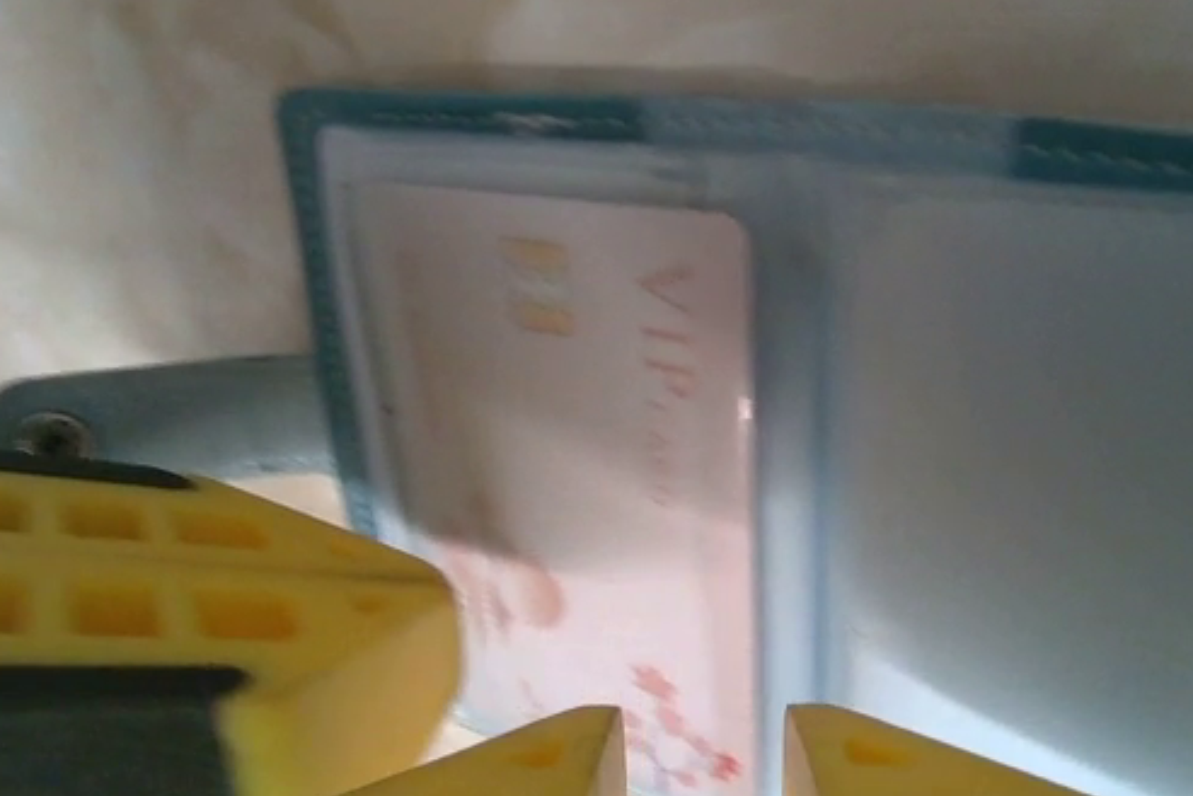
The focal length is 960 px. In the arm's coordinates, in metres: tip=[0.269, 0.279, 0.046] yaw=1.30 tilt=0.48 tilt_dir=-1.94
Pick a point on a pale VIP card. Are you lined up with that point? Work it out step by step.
Pale VIP card: pixel (562, 344)
Spot straight below the gripper: (803, 608)
Offset right in the image: about -0.031 m
Offset up in the image: about 0.029 m
Image right, in the arm's axes = (cos(yaw), sin(yaw)) = (cos(1.30), sin(1.30)) = (0.267, 0.964)
Image up, in the arm's axes = (-sin(yaw), cos(yaw)) = (-0.964, 0.267)
Move = offset right * image right + offset up * image up = -0.031 * (0.267, 0.964) + 0.029 * (-0.964, 0.267) = (-0.036, -0.022) m
New position = tip + move = (0.269, 0.279) + (-0.036, -0.022) = (0.233, 0.257) m
Length of the move = sqrt((-0.036)^2 + (-0.022)^2) = 0.042 m
Lined up (within 0.02 m)? 0.042 >= 0.02, so no
